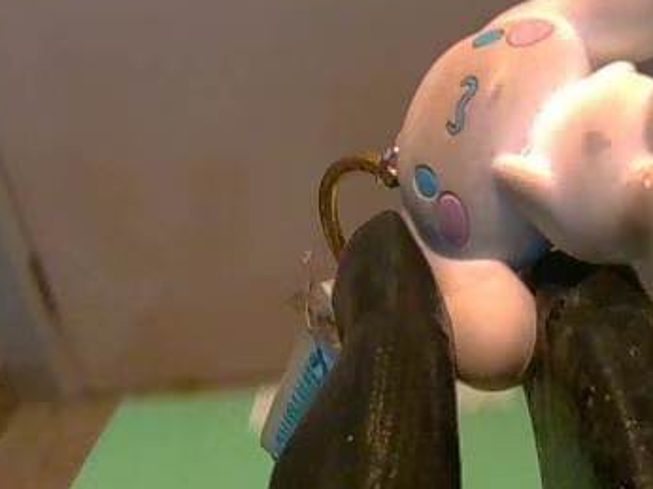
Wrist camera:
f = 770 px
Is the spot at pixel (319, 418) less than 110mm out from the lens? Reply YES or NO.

YES.

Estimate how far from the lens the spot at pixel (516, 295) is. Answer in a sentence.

The distance from the camera to the spot at pixel (516, 295) is 85mm.

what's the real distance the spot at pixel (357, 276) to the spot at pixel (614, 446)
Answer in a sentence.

distance from the spot at pixel (357, 276) to the spot at pixel (614, 446) is roughly 35mm

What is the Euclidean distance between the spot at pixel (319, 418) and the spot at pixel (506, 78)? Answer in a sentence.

The straight-line distance between the spot at pixel (319, 418) and the spot at pixel (506, 78) is 46mm.

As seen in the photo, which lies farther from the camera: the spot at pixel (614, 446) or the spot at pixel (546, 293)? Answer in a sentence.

In this photo, of the spot at pixel (614, 446) and the spot at pixel (546, 293), the more distant one is the spot at pixel (546, 293).

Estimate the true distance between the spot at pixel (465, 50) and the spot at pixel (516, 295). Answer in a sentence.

Measured point to point, the spot at pixel (465, 50) and the spot at pixel (516, 295) are 33mm apart.

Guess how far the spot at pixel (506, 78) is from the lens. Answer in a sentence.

Looking through the camera, the spot at pixel (506, 78) is about 89mm away.

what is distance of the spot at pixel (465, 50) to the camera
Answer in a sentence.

The spot at pixel (465, 50) lies at roughly 97mm from the camera.

